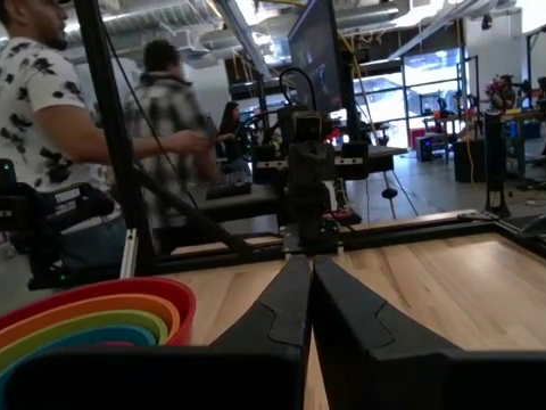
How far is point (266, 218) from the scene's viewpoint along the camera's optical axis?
3.855ft

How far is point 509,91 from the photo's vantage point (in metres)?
4.53

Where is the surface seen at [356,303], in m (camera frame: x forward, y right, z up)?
(0.074, 0.017, -0.020)

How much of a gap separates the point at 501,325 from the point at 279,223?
0.71 m

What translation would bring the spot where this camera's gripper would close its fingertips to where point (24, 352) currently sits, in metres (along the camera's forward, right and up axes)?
(0.282, -0.278, -0.139)

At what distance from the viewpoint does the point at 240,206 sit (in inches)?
45.40

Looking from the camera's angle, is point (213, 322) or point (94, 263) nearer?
point (213, 322)

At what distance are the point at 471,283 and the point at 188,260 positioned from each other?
0.55m

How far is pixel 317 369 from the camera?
1.325 feet

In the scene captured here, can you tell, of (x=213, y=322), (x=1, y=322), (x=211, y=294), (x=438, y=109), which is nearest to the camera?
(x=1, y=322)

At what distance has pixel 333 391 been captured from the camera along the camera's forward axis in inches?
3.08

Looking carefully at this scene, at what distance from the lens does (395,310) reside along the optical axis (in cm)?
7.0

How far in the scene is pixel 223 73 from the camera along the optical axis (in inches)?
206.92

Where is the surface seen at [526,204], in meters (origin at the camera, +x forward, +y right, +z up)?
(3.630, 2.510, 0.005)

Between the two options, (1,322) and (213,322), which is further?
(213,322)

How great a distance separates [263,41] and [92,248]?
14.303ft

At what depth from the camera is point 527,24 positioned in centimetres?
490.7

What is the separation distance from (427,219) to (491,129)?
338.8 centimetres

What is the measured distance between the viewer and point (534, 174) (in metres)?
4.31

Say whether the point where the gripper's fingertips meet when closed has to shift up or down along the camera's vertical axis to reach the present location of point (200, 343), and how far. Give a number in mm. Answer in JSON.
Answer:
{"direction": "down", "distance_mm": 168}

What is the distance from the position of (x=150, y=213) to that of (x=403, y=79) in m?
5.10

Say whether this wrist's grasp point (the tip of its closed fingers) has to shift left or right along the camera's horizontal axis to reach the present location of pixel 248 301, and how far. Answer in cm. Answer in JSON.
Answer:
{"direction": "left", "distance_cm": 5.1}

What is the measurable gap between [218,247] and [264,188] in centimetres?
42.2

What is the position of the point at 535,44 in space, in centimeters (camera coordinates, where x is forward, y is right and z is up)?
(489.5, 350.7, 213.8)

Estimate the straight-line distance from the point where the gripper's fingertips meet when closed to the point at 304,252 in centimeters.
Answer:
66.6

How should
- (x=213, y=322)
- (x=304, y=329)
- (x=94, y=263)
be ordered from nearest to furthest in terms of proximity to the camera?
(x=304, y=329) → (x=213, y=322) → (x=94, y=263)

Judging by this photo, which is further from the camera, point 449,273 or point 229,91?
point 229,91
